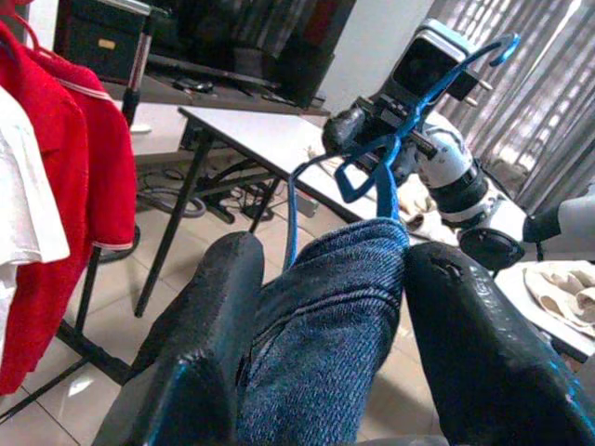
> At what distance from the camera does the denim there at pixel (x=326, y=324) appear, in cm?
8.8 centimeters.
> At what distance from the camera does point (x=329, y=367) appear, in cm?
8.0 centimeters.
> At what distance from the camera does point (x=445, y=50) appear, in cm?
26.2 centimeters.
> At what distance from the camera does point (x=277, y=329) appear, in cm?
9.4 centimeters.
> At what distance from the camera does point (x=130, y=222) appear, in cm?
66.4 centimeters.
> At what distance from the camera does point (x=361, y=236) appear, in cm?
10.5 centimeters.
